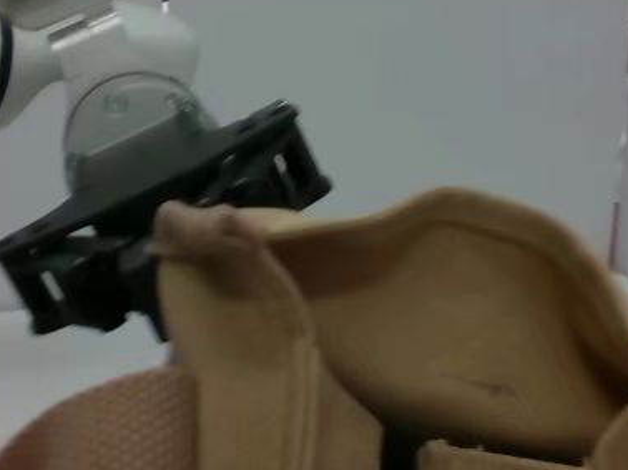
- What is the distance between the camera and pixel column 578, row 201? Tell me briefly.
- The camera is separated from pixel column 578, row 201 by 36.4 in.
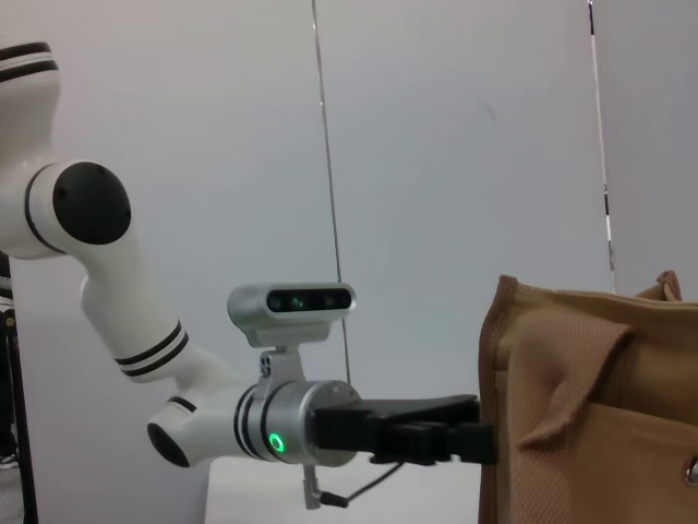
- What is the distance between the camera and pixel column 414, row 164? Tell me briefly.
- The camera is separated from pixel column 414, row 164 by 36.0 in.
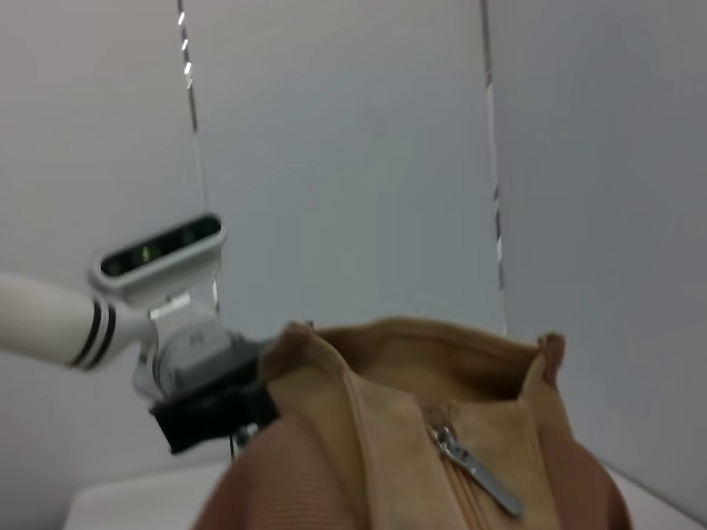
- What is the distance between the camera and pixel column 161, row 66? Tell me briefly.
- The camera is separated from pixel column 161, row 66 by 32.2 in.
